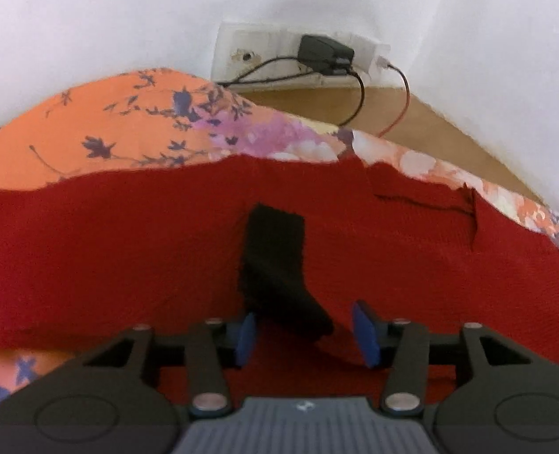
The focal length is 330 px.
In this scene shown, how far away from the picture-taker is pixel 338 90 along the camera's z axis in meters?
0.494

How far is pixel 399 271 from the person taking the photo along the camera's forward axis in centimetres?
21.0

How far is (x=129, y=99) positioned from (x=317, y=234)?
0.219 meters

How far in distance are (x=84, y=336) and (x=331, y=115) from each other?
393mm

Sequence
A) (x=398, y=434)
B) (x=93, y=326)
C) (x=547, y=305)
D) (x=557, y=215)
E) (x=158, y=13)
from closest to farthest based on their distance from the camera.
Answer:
1. (x=398, y=434)
2. (x=93, y=326)
3. (x=547, y=305)
4. (x=158, y=13)
5. (x=557, y=215)

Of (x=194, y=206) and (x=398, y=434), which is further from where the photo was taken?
(x=194, y=206)

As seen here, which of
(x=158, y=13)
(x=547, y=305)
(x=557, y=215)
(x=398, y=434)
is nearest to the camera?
(x=398, y=434)

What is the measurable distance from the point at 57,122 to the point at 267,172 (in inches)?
7.90

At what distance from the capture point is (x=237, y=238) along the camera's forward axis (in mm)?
213

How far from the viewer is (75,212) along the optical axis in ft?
0.628

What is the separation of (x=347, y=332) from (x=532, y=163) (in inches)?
19.89

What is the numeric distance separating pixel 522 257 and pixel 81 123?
0.449 meters

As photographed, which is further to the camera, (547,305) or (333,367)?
(547,305)

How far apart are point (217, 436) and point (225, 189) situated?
20.3 centimetres

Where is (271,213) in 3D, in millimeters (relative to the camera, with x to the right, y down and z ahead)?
(-5, -9, 222)

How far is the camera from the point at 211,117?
0.963 feet

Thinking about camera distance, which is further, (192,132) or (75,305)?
(192,132)

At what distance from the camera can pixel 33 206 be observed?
0.615 feet

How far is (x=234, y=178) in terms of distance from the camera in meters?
0.249

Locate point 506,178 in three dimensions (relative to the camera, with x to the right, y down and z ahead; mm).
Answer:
(376, -83, 450)

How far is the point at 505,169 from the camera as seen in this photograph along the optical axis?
0.470 m

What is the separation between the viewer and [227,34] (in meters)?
0.333

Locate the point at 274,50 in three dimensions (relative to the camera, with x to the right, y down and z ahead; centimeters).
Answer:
(-1.0, -22.7, 38.2)
